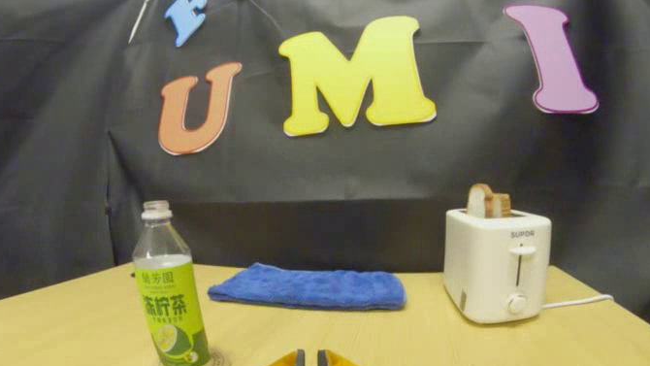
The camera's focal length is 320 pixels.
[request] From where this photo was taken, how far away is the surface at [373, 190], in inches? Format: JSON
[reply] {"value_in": 25.7}
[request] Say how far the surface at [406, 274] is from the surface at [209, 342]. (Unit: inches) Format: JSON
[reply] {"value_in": 17.4}
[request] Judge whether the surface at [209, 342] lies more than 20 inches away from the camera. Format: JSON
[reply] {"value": false}
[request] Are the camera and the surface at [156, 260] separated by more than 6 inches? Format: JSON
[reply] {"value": true}
